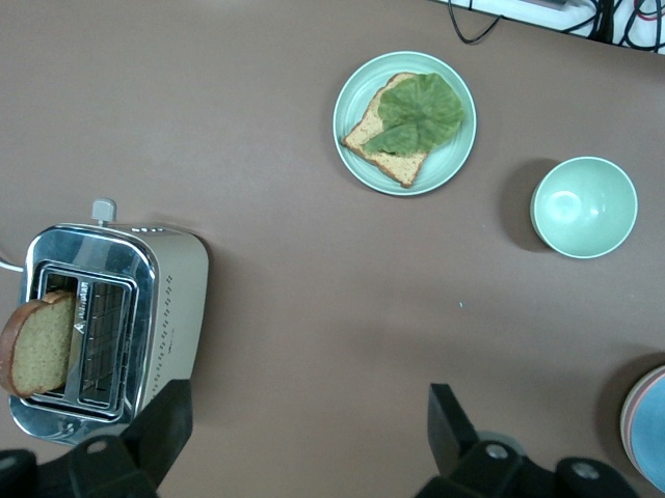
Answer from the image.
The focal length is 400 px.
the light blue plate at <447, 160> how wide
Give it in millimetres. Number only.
201

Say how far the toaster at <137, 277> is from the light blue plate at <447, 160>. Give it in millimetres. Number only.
431

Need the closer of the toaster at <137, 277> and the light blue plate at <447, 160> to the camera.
toaster

